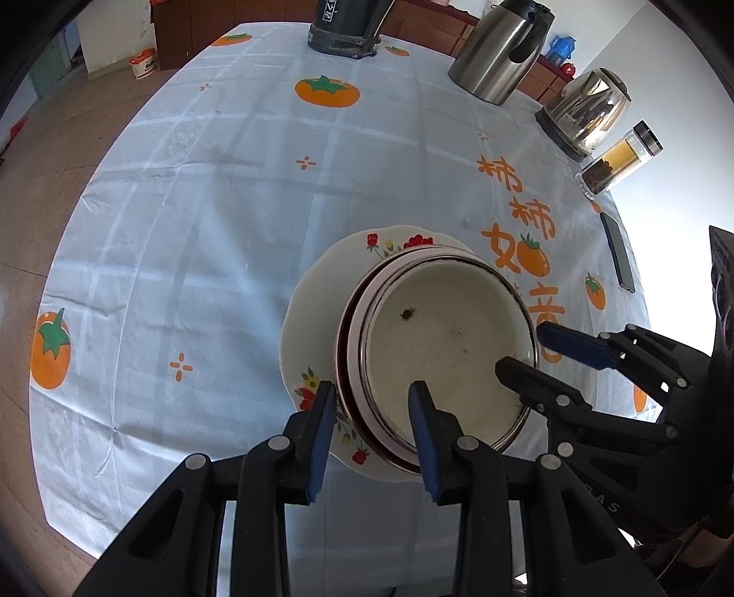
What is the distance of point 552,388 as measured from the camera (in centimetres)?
11.4

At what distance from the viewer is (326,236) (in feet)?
0.761

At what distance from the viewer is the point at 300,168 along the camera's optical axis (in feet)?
0.800

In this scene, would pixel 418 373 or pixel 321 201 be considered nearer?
pixel 418 373

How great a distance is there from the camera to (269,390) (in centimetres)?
19.0

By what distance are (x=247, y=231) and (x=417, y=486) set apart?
253 millimetres

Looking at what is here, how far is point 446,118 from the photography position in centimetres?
33.0

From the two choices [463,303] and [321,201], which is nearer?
[463,303]

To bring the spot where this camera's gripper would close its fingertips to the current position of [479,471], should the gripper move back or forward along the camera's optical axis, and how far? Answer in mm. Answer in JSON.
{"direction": "back", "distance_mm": 67}

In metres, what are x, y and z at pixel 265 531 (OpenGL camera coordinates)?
(-0.023, -0.047, -0.045)

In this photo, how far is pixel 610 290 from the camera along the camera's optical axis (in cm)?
34.0

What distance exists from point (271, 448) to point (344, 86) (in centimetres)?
43.0

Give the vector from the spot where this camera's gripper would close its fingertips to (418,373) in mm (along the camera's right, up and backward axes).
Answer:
(29, 1, -34)

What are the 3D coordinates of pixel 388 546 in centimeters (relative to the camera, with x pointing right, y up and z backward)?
(1.6, -19.1, -17.7)

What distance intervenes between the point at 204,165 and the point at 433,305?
258 millimetres

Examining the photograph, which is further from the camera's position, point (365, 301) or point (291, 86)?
point (291, 86)

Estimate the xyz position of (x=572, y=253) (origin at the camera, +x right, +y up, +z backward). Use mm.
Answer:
(294, 91, -325)

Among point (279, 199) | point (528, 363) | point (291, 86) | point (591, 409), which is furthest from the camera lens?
point (291, 86)

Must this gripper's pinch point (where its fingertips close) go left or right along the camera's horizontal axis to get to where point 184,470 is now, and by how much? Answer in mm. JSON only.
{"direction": "left", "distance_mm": 54}

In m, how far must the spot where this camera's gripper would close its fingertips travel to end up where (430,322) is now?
0.064

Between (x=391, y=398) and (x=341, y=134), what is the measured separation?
0.280 m

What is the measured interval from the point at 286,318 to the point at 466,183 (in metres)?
0.265

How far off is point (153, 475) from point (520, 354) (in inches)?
11.07

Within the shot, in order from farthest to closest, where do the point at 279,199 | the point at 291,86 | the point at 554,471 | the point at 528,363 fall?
the point at 291,86, the point at 279,199, the point at 528,363, the point at 554,471

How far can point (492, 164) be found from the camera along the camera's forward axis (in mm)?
324

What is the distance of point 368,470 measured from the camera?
0.152 metres

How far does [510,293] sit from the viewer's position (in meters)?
0.151
